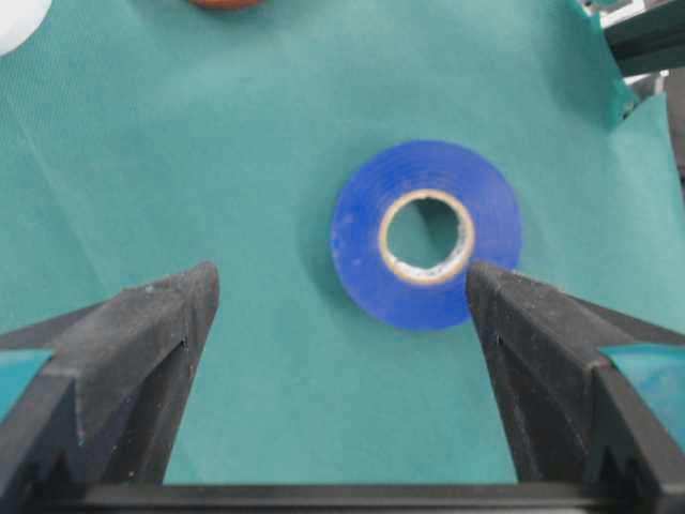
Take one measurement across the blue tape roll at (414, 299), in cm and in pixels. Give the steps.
Real size ≈ 7.5 cm
Opposite edges: (359, 305), (486, 161)
Size in the image = √((486 − 359)² + (305 − 161)²) = 192 px
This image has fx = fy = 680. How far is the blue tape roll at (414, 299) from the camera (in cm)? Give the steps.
Depth = focal length × real size ÷ size in the image = 680 × 7.5 ÷ 192 = 26.6 cm
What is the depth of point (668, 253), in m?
0.286
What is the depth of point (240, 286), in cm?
29.0
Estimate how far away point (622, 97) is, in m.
0.267
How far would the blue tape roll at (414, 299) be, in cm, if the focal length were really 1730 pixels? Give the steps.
Depth = focal length × real size ÷ size in the image = 1730 × 7.5 ÷ 192 = 67.6 cm
